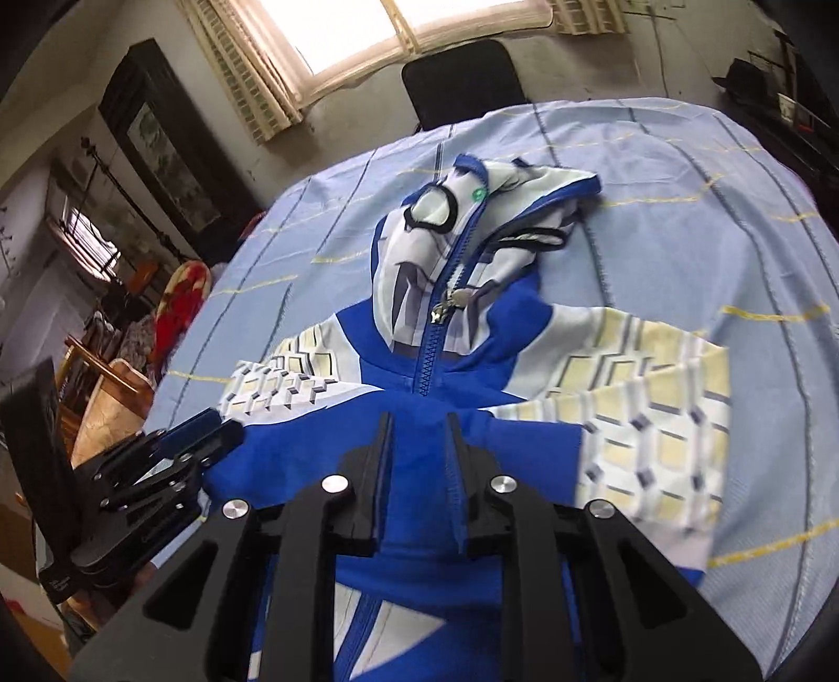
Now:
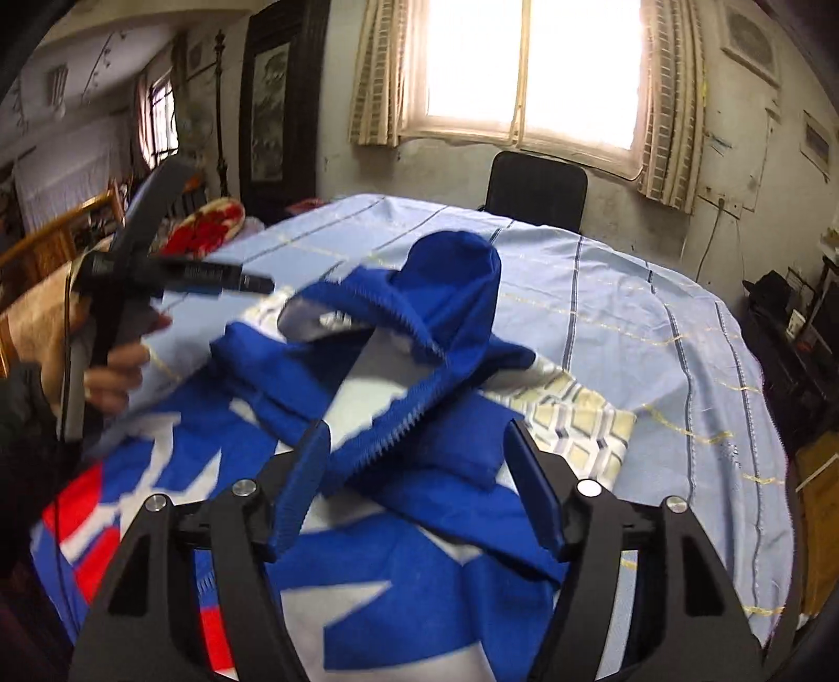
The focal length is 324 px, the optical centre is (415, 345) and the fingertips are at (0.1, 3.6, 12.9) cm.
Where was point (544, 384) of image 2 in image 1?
[590, 343]
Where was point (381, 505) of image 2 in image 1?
[441, 617]
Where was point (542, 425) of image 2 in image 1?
[611, 421]
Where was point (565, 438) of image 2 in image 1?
[647, 428]
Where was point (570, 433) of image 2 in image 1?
[651, 418]
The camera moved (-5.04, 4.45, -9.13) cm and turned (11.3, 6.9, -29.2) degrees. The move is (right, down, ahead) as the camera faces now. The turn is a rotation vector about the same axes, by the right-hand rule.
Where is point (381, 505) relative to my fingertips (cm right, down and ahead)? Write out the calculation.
Same point in image 1: (441, 617)
Lens distortion: too large to triangulate
Depth ≈ 17.9 cm
Right of the camera ≈ -2.1 cm
Down from the camera ≈ 9.7 cm
From the fingertips = (right, down, depth) - fingertips = (-2.1, 9.7, 17.9) - (0.1, 3.6, 12.9) = (-2.2, 6.1, 5.0) cm
If I closed now, would that point be between the fingertips? no
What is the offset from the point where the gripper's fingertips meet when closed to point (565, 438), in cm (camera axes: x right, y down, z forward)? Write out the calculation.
Same point in image 1: (647, 428)
Lens distortion: too large to triangulate
Depth ≈ 21.5 cm
Right of the camera ≈ 11.1 cm
Down from the camera ≈ 6.9 cm
From the fingertips = (right, down, depth) - fingertips = (11.1, 6.9, 21.5) - (0.1, 3.6, 12.9) = (11.0, 3.3, 8.6) cm
If I closed now, would that point be between the fingertips? no
